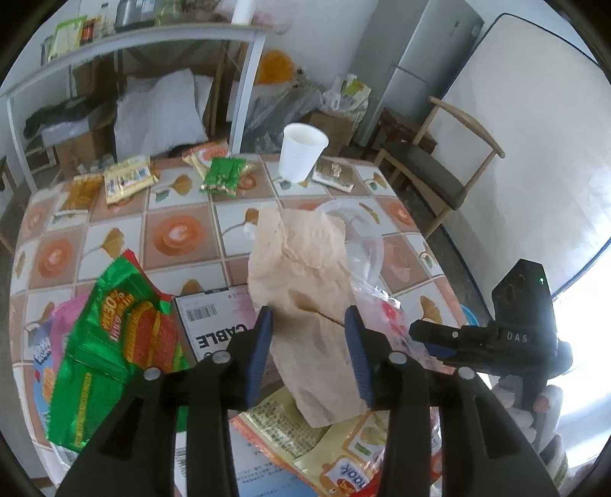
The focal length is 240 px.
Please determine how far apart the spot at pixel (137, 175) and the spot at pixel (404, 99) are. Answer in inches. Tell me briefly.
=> Roughly 69.2 inches in a straight line.
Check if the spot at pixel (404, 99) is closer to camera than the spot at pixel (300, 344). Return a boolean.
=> False
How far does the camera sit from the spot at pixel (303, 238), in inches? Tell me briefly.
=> It's roughly 6.4 inches from the lens.
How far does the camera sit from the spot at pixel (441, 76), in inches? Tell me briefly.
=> Close to 44.5 inches.
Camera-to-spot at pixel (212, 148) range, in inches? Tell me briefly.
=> Close to 13.6 inches.
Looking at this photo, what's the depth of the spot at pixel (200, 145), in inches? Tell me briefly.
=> 45.7 inches, roughly.
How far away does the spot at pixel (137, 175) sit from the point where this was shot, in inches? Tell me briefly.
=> Somewhere near 10.7 inches.
